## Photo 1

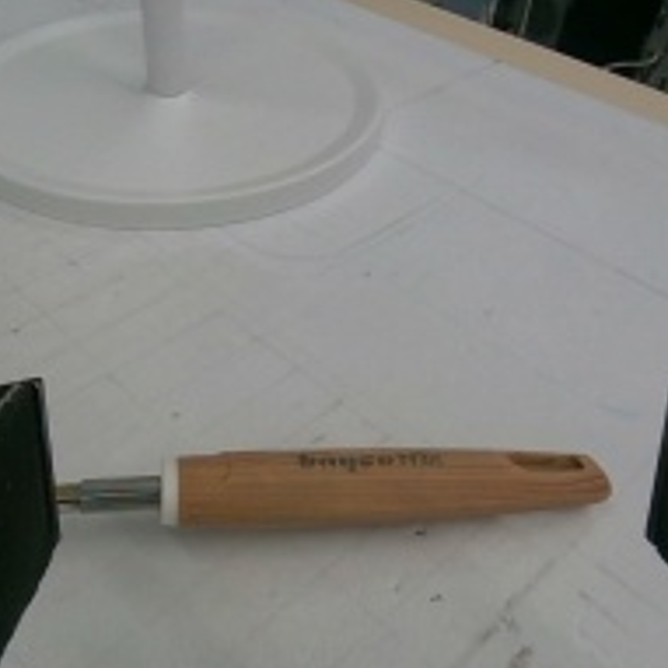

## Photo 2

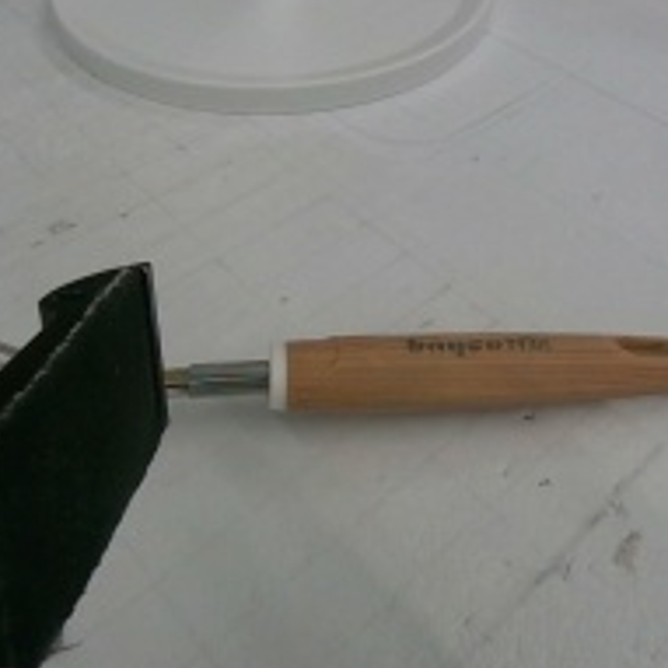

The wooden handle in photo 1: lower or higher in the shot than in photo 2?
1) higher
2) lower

2

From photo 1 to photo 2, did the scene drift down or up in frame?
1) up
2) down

1

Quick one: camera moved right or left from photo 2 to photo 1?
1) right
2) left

1

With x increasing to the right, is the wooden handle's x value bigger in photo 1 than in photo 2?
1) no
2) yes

1

